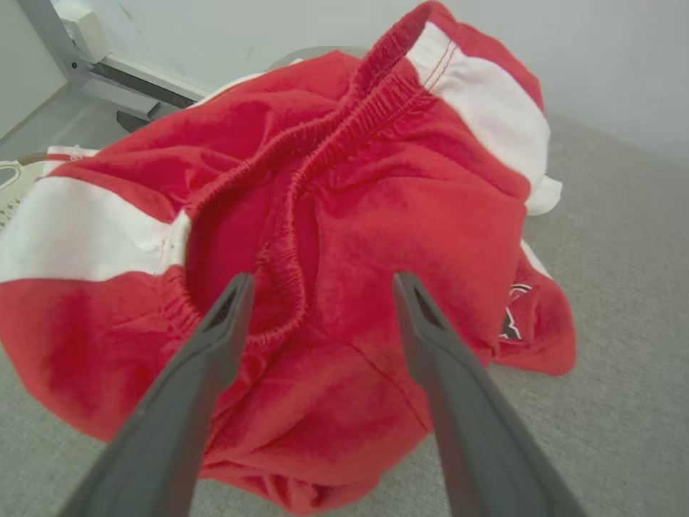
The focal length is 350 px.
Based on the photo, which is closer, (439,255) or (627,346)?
(439,255)

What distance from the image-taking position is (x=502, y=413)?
0.217 ft

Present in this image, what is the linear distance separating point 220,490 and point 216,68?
0.641 m

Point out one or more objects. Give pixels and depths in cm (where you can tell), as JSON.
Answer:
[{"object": "caster", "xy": [129, 122]}, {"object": "garment", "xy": [361, 238], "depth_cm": 14.7}]

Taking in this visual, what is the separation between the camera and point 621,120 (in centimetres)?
42.1

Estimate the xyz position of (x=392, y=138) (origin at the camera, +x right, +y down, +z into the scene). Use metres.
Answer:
(0.022, -0.055, 0.163)

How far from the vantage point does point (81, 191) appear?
5.63 inches

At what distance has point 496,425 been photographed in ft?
0.212

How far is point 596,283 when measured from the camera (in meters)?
0.226

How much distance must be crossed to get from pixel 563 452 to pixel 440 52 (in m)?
0.197

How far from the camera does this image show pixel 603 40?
1.232ft

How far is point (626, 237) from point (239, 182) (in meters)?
0.266

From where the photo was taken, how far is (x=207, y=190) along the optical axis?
0.151 metres

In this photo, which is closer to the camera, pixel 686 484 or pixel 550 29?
pixel 686 484

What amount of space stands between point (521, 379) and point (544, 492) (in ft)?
0.488

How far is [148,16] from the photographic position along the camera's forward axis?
56.5cm

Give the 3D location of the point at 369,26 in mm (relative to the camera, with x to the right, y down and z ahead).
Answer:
(32, -295, 452)

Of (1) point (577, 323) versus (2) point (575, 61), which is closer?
(1) point (577, 323)
